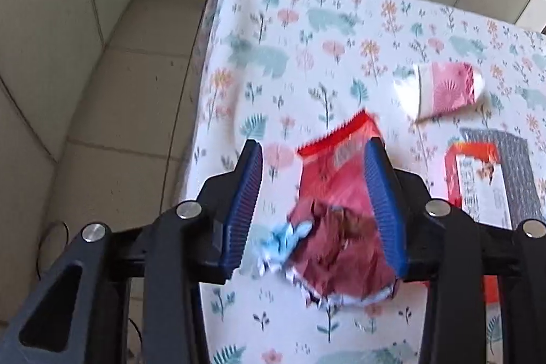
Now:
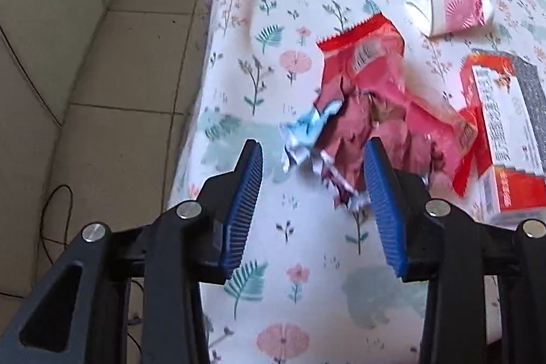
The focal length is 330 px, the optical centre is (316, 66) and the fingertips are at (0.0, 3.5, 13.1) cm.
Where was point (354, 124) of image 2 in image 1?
[322, 246]
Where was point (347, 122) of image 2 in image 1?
[317, 242]
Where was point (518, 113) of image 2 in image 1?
[497, 206]
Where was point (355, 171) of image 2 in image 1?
[323, 284]
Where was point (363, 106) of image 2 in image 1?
[333, 227]
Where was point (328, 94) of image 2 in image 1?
[302, 210]
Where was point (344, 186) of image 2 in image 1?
[313, 293]
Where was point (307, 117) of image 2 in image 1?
[281, 231]
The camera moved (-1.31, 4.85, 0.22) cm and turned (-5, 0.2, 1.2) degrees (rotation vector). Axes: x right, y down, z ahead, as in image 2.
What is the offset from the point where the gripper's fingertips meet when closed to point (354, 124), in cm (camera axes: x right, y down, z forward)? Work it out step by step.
In image 1: (322, 246)
Lens distortion: too large to triangulate
Depth by eye ~ 14.8 cm
Right of the camera = (x - centre x) * depth / focal length = (354 - 316) * 14.8 / 330 = 1.7 cm
Down from the camera = (y - centre y) * depth / focal length = (124 - 66) * 14.8 / 330 = 2.6 cm
From the fingertips = (right, down, depth) - fingertips = (1.7, 2.6, 14.8) - (0.0, 3.5, 13.1) = (1.7, -0.9, 1.7) cm
Would the fingertips close on that exact spot? no
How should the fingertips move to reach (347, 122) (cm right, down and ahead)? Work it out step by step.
In image 1: (317, 242)
Lens distortion: too large to triangulate
Depth by eye ~ 14.9 cm
Right of the camera = (x - centre x) * depth / focal length = (347 - 316) * 14.9 / 330 = 1.4 cm
Down from the camera = (y - centre y) * depth / focal length = (122 - 66) * 14.9 / 330 = 2.5 cm
From the fingertips = (right, down, depth) - fingertips = (1.4, 2.5, 14.9) - (0.0, 3.5, 13.1) = (1.4, -1.0, 1.8) cm
Would the fingertips close on that exact spot? no
